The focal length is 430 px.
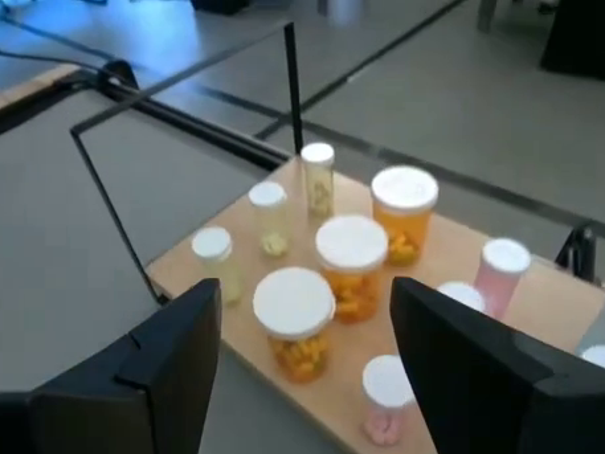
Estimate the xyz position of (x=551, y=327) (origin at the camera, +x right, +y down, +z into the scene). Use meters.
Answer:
(0.163, 0.066, 0.292)

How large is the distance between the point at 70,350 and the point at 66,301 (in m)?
0.056

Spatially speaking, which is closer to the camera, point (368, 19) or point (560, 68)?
point (560, 68)

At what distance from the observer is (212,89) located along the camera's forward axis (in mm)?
2476

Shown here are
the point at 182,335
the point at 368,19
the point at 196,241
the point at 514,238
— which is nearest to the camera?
the point at 182,335

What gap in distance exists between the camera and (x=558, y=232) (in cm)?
150.7

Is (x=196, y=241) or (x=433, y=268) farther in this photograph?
(x=433, y=268)

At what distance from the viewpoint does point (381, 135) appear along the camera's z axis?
78.99 inches

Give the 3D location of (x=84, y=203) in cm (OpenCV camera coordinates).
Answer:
(-25.2, -2.7, 48.1)

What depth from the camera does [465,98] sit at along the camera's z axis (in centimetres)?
217.9

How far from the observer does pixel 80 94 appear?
691mm

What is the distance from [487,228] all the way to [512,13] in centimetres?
205.5

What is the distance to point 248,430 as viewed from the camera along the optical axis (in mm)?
293

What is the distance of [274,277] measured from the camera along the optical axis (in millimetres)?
251

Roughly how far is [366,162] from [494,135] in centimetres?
58.9

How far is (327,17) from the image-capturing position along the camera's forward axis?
3.133 meters

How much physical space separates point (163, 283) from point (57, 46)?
3.632 metres

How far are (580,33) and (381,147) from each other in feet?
3.853

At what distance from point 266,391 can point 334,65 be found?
98.40 inches

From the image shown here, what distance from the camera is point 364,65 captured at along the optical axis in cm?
254.0

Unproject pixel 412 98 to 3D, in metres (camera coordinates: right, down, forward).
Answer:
(0.553, -0.650, 2.219)

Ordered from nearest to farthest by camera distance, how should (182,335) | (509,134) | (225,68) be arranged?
(182,335)
(509,134)
(225,68)
